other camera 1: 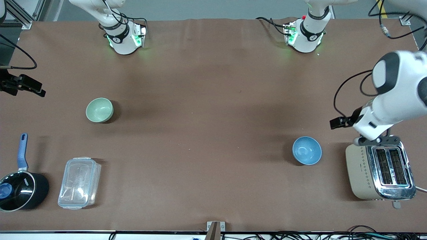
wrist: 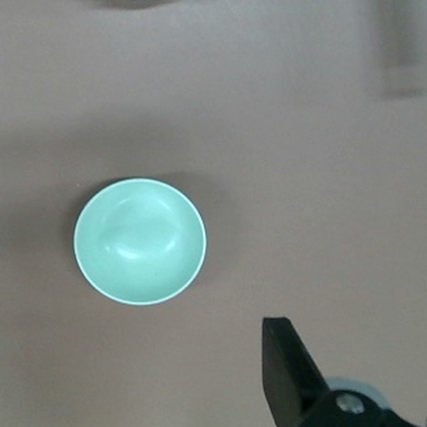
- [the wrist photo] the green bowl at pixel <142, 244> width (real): 139 millimetres
